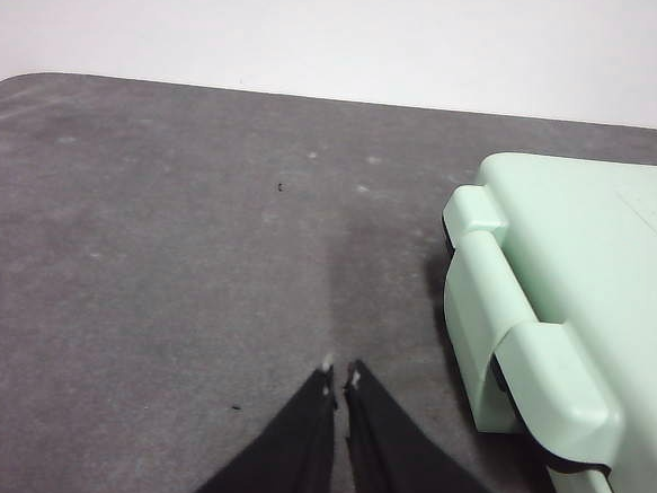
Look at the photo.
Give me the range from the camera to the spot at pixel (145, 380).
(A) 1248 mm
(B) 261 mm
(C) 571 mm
B
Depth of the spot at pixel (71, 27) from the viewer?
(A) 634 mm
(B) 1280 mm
A
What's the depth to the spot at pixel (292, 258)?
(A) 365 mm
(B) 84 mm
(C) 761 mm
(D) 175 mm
A
